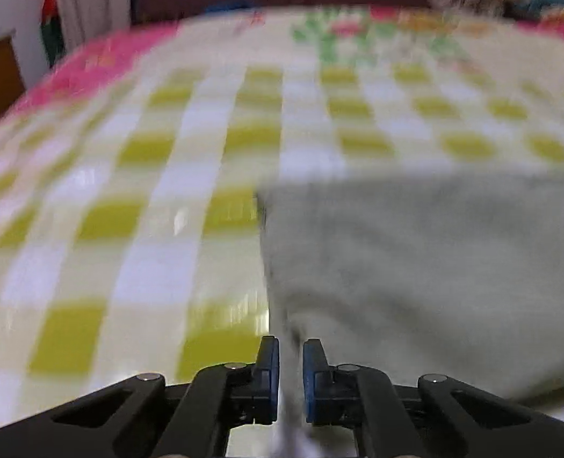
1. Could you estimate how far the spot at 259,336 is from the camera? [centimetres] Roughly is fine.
It's 21 cm away.
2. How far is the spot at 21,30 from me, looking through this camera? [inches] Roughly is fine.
Approximately 65 in.
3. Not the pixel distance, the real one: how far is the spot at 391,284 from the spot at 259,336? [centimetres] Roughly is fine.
They're about 8 cm apart.
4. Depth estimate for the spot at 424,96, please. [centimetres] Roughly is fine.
Around 48 cm.
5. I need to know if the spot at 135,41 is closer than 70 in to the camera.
yes
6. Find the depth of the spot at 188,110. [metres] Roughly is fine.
Close to 0.44 m.
